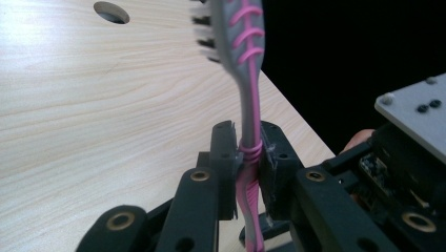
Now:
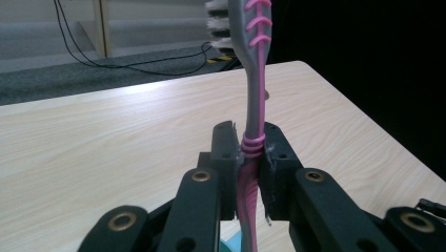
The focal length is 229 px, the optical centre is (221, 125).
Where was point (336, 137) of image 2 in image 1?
[215, 83]
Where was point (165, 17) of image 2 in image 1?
out of view
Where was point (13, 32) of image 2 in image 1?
out of view
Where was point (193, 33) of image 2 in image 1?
out of view
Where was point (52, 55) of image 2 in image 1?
out of view
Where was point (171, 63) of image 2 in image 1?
out of view
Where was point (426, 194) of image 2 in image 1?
[303, 152]
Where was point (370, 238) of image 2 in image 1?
on the gripper
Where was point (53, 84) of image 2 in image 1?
out of view
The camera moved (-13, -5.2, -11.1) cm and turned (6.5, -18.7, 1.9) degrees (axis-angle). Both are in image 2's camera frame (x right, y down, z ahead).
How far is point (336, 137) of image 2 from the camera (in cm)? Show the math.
Match in image 1: (215, 83)
Lens distortion: small
With the camera's turn undone = (215, 83) rotated by (-6.5, 18.7, -1.9) degrees = (290, 107)
Parallax in x = 290 - 336 = -46 px
Pixels from centre = 290 - 221 = 69 px
Depth = (focal length * move right - pixels from centre * move ahead) / parallax = (229 * (-13) - 69 * (-11.1)) / (-46) = (-2977 - (-765.9)) / (-46) = -2211.1 / (-46) = 48.1 cm
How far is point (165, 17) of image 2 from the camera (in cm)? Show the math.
Match in image 1: out of view, so can't triangulate
Depth by eye ~ 157.1 cm
